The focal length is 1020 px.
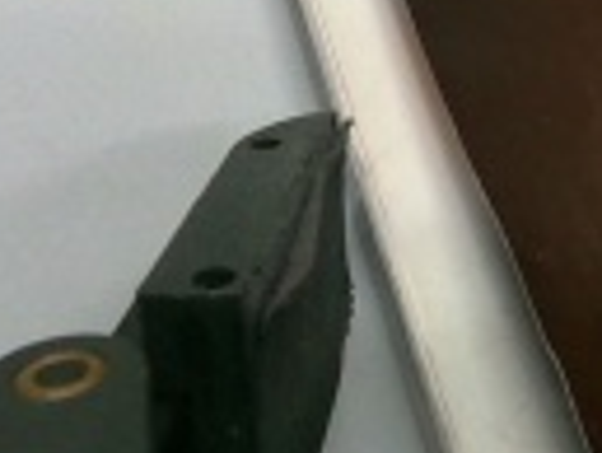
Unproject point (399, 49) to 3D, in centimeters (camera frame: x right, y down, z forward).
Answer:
(1.3, -2.3, 12.8)

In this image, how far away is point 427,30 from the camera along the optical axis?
0.128m

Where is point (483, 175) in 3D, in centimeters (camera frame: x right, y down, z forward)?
(2.2, -0.6, 12.0)

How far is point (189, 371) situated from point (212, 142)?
52mm

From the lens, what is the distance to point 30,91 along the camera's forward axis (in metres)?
0.117

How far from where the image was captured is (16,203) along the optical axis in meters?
0.112

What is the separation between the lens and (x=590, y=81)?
5.11 inches

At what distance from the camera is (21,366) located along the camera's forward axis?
0.234ft

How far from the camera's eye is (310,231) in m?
0.083

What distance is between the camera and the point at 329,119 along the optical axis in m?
0.099

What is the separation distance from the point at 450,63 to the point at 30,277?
55 mm

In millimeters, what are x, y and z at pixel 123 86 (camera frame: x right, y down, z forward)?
(-20, -16, 120)

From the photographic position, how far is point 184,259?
0.074 meters

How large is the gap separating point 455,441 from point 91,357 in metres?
0.050

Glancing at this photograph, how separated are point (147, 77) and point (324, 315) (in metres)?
0.047

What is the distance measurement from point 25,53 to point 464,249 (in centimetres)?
5.4

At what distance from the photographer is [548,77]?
12.9cm
